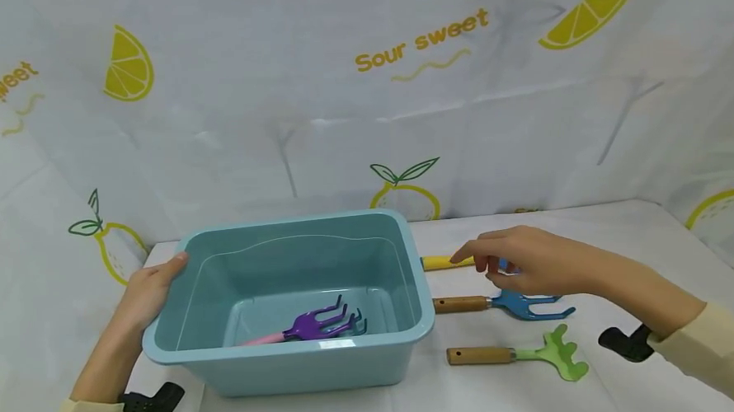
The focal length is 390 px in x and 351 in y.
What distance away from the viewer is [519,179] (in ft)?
2.365

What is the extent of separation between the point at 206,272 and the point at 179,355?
172 mm

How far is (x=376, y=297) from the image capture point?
0.624 m

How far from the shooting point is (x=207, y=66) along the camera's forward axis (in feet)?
1.676

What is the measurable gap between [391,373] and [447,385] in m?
0.074

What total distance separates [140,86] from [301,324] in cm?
45.3

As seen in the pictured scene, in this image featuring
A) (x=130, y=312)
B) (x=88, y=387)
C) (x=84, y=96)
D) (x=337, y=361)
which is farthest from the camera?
(x=84, y=96)

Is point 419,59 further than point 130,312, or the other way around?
point 419,59

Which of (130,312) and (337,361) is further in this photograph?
(337,361)

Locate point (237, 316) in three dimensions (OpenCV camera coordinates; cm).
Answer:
(-20.8, 19.7, 59.5)

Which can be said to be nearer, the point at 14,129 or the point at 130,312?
the point at 130,312

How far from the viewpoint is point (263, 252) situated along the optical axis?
0.601 metres

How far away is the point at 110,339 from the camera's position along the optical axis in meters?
0.379

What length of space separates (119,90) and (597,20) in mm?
654

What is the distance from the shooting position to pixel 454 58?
21.02 inches

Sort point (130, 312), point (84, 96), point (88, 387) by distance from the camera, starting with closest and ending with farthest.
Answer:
1. point (88, 387)
2. point (130, 312)
3. point (84, 96)

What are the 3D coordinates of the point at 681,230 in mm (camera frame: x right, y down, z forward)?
(510, 46, 688)

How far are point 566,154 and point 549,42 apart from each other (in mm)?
223

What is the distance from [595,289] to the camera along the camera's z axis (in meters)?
0.387

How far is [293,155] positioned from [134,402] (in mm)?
431

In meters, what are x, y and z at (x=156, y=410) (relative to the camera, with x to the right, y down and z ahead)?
(-0.228, 0.247, 0.387)

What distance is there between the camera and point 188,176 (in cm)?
65.6

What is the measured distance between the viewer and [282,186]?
0.681 m
